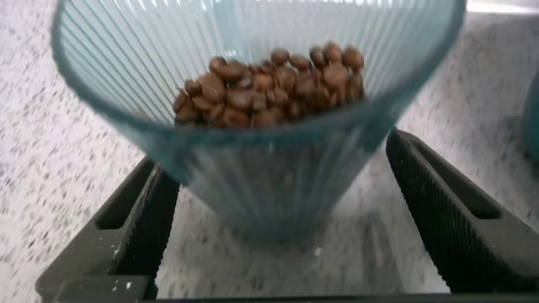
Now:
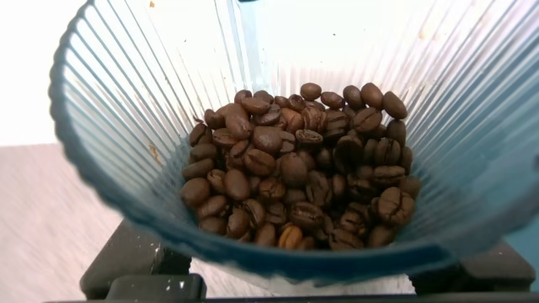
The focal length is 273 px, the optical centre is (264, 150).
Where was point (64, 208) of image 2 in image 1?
out of view
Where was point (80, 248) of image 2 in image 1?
out of view
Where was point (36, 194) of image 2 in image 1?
out of view
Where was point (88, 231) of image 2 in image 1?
out of view
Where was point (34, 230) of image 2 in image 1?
out of view
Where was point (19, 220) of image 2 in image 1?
out of view
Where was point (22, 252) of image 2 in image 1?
out of view
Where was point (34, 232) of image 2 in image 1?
out of view
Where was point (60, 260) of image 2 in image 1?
out of view
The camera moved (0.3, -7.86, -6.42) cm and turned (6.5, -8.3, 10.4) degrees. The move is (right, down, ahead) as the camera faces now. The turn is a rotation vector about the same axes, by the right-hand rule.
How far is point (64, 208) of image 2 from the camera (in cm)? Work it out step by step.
In image 1: out of view, so can't triangulate
Estimated depth: about 34.3 cm
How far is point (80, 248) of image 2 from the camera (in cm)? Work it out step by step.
In image 1: out of view, so can't triangulate
Estimated depth: about 29.8 cm
